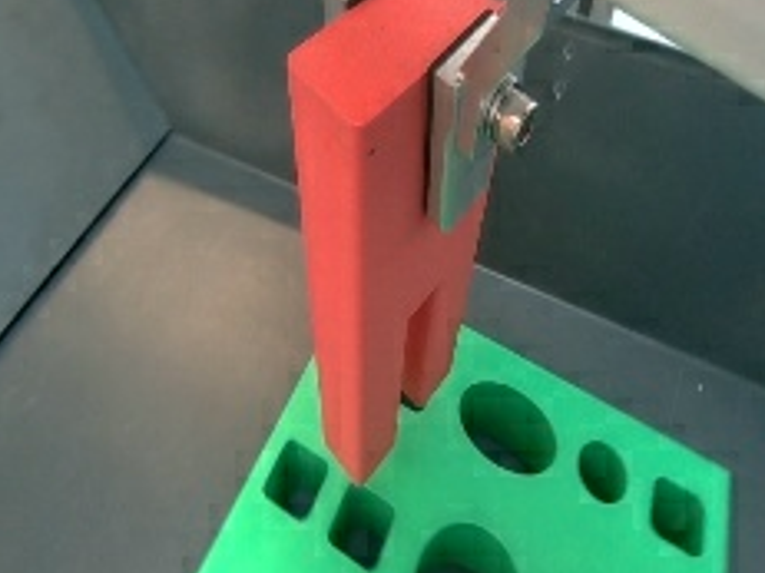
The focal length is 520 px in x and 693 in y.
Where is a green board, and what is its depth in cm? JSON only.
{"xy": [594, 541], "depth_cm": 25.7}
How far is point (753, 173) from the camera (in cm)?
31.1
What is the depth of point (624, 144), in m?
0.33
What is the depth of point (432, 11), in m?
0.12
